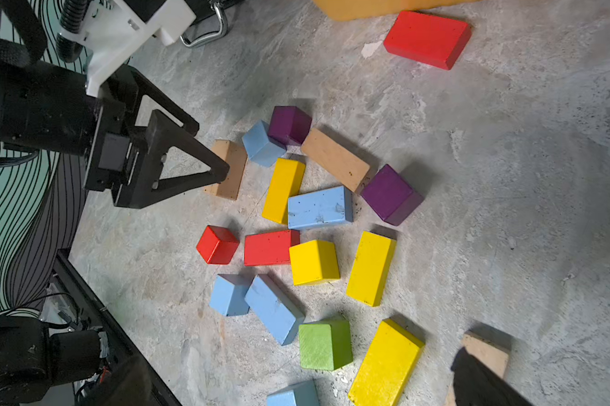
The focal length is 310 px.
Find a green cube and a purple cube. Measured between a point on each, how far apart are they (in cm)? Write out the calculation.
Green cube: pixel (326, 340), depth ≈ 22.8 cm
Purple cube: pixel (392, 198), depth ≈ 22.1 cm
Offset across the image ≈ 10.9 cm
Depth offset = 22.8 - 22.1 = 0.7 cm
Straight-line distance = √(offset across the image² + depth offset²) = √(10.9² + 0.7²) = 10.9 cm
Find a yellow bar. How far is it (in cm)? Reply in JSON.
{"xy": [396, 348], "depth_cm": 21.3}
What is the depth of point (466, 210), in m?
0.217
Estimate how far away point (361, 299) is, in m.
0.236
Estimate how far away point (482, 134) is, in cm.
22.1
